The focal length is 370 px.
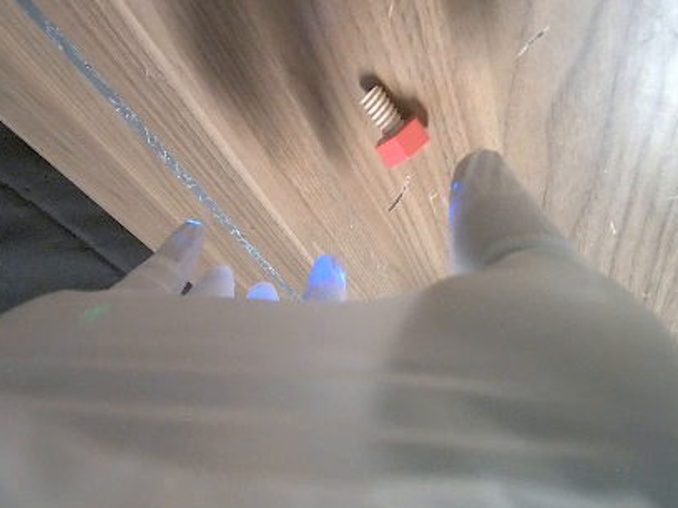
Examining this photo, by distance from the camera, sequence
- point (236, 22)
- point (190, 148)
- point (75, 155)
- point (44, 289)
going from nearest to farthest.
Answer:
point (236, 22) → point (190, 148) → point (75, 155) → point (44, 289)

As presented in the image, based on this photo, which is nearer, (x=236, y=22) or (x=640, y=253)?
(x=236, y=22)

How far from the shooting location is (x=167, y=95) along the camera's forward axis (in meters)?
0.242

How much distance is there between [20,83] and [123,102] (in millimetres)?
133

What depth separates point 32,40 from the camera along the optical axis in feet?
0.798

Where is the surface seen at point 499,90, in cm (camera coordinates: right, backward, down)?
(6.5, -16.8, -6.3)

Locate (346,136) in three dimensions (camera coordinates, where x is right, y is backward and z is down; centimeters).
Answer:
(0.3, -21.7, -6.2)

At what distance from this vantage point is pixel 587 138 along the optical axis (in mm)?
174

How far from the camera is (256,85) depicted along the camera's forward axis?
208 mm

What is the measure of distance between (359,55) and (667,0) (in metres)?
0.100

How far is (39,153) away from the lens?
0.410 metres

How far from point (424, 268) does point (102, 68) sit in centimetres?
27.4

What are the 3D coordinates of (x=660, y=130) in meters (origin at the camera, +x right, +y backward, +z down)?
(0.118, -0.162, -0.043)

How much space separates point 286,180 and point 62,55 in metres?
0.188

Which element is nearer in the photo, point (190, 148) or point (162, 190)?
point (190, 148)

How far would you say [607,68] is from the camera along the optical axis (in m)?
0.150

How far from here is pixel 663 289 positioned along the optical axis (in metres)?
0.230

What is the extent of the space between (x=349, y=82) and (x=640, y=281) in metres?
0.186

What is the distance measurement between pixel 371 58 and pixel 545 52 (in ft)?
0.217

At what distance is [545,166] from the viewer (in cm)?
19.1

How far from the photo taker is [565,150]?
7.12 inches

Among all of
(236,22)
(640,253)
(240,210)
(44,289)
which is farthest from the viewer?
(44,289)

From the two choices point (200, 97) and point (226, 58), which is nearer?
point (226, 58)
